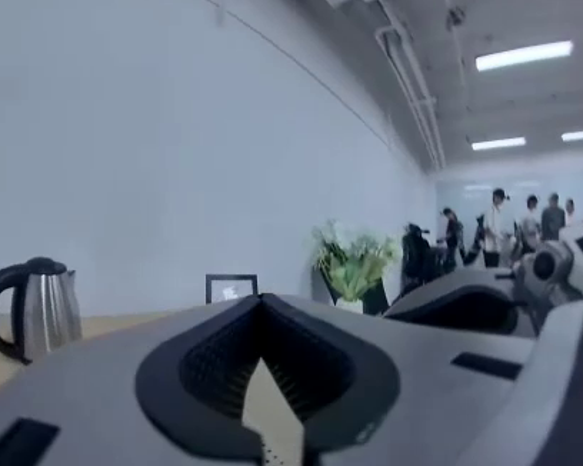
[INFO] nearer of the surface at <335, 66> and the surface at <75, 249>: The surface at <75, 249>.
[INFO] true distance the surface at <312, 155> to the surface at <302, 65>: 0.60 m.
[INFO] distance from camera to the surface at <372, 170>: 1.86 m.
